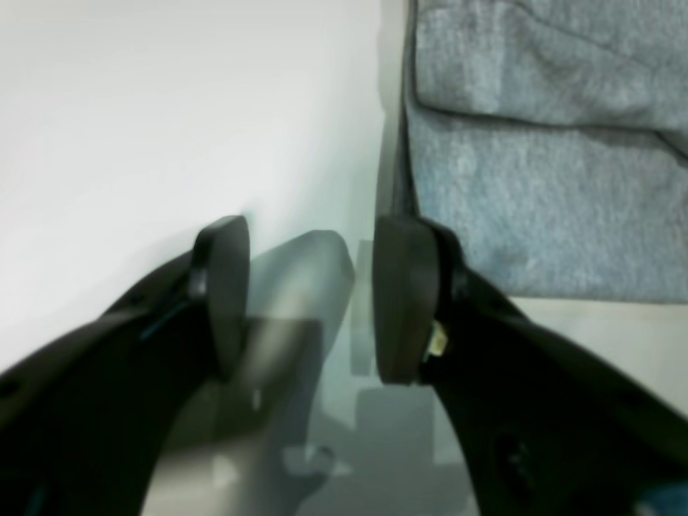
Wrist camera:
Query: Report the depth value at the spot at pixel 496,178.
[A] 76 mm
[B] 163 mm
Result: B
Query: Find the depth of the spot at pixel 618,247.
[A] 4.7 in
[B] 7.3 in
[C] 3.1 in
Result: B
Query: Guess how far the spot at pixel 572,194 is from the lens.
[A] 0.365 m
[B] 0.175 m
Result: B
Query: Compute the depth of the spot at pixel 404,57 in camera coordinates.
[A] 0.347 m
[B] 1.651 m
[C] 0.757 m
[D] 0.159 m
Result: D
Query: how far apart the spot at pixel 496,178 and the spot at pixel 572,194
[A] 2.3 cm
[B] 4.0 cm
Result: B
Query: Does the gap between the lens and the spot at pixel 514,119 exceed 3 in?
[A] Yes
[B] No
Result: A
